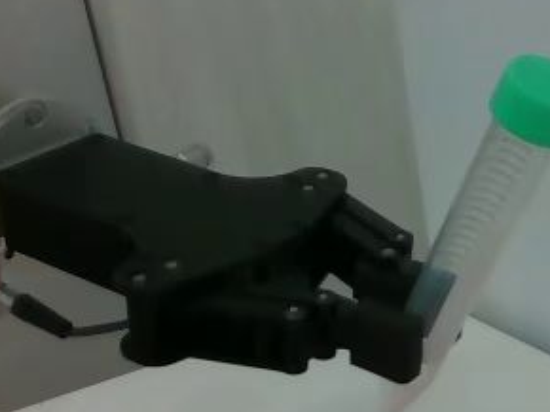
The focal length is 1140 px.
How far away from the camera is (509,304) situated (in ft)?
2.631

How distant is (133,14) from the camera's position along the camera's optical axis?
1948 mm

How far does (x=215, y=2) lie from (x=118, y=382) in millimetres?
897

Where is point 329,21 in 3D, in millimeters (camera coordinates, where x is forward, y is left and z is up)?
(1346, -63, 214)

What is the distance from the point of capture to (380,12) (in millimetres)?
1228

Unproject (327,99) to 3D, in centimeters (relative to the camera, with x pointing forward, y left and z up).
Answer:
(140.7, -6.3, 13.0)

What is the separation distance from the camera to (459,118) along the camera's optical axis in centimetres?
80.3

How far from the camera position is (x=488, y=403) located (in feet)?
2.292

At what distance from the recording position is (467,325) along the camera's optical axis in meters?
0.820

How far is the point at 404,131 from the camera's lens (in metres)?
1.247

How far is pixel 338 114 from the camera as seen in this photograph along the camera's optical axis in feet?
4.548

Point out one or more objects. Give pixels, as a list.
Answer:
- clear tube (486, 221)

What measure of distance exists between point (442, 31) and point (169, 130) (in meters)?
1.200

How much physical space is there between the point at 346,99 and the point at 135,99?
0.796 m
